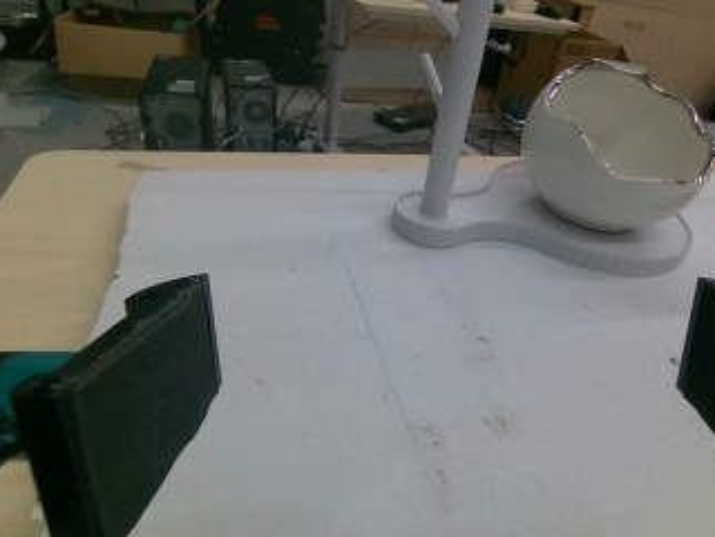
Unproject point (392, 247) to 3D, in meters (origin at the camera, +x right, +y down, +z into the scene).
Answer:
(0.025, -0.015, 0.335)

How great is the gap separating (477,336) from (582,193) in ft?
0.452

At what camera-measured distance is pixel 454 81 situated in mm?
293

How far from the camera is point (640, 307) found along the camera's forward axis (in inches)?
12.08

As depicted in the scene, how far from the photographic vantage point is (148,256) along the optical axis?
0.303 metres

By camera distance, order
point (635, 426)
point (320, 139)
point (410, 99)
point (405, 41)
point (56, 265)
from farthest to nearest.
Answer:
point (410, 99) → point (405, 41) → point (320, 139) → point (56, 265) → point (635, 426)

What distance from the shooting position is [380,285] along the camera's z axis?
30.0 centimetres

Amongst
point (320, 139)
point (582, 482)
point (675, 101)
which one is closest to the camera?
point (582, 482)

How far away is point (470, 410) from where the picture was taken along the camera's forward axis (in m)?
0.228

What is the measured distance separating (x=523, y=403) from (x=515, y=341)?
4.5 cm

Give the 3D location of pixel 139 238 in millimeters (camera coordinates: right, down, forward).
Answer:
(-136, -19, 317)

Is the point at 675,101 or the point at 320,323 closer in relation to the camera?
the point at 320,323

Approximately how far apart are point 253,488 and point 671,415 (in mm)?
206

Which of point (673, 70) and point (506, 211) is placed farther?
point (673, 70)

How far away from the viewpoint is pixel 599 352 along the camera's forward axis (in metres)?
0.268

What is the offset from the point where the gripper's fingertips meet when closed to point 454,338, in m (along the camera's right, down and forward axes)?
(0.035, 0.032, 0.154)

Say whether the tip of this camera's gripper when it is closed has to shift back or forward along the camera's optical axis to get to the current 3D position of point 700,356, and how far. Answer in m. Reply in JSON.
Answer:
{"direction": "back", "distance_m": 0.027}

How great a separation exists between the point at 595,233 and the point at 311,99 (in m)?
2.324

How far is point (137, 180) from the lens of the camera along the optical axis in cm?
41.1

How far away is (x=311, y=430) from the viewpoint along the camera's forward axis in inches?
8.38

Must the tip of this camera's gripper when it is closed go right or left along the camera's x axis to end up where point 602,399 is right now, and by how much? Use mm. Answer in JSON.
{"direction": "right", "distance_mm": 107}

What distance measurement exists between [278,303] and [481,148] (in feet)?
6.684

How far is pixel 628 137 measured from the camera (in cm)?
38.8

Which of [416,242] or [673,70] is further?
[673,70]

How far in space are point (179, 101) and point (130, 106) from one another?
1.010 meters

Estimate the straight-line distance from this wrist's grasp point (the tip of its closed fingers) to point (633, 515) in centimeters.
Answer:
15.5

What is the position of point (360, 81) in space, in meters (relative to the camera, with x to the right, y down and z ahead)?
(0.018, -0.765, 1.991)
